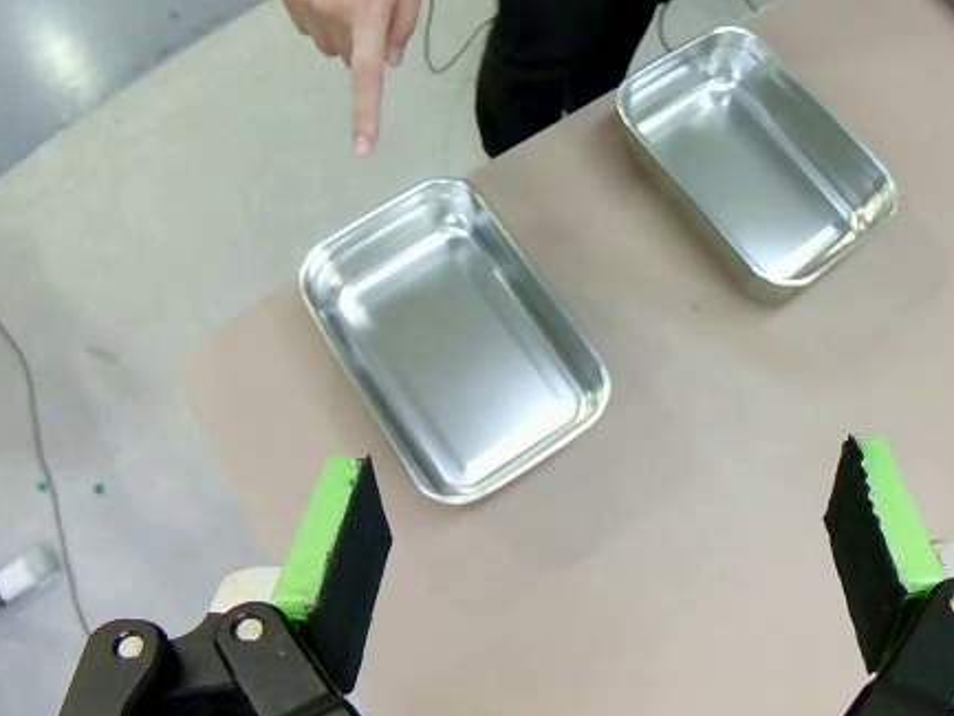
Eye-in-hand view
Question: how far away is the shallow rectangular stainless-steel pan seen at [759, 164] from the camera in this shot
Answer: Approximately 0.576 m

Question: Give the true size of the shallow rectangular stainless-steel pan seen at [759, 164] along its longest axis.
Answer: Approximately 0.185 m

